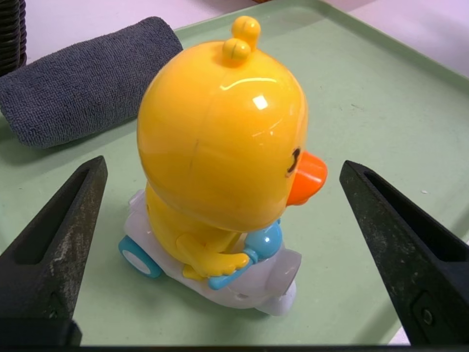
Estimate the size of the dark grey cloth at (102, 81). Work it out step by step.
Physical span ~ 12.1 cm
Opposite edges: (8, 122), (182, 48)
Span in the image = sqrt((182 - 8)**2 + (122 - 48)**2) = 189 px
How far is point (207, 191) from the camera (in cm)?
8.5
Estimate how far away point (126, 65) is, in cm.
19.7
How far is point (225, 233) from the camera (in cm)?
11.4
